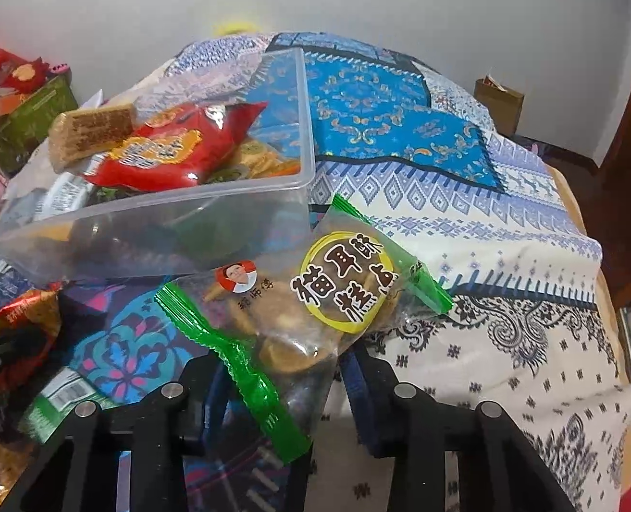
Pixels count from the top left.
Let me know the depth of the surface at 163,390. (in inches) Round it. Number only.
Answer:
3
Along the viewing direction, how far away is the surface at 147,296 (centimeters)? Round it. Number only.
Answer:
16
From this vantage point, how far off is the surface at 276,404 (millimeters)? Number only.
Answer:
87
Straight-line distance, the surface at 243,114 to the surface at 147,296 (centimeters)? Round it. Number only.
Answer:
13
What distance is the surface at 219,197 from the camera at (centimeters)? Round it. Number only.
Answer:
11
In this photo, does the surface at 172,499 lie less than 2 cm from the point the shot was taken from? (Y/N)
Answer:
N
